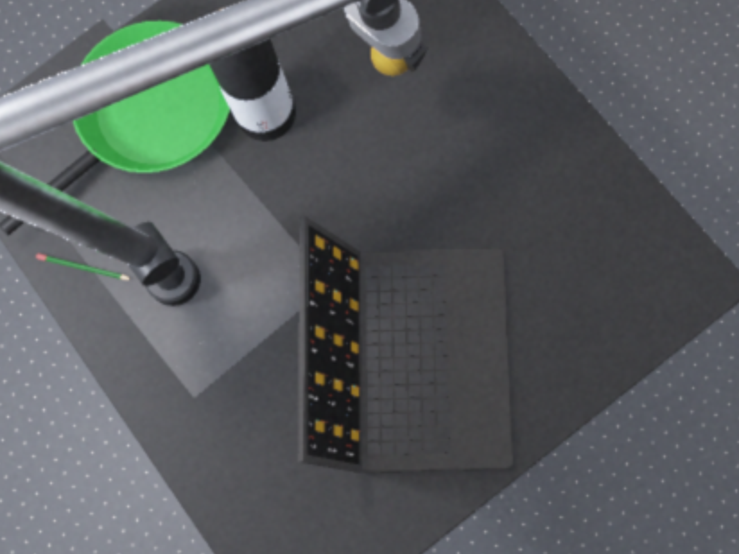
measured depth of the bottle at 257,92: 152 cm.
sensor-to-point 214,328 distance: 163 cm.
depth at point 433,465: 155 cm.
the bottle at 257,92–point 187,142 distance: 22 cm.
point 187,142 distance from lens: 170 cm.
closest between point 74,13 and point 413,257: Point 413,257.
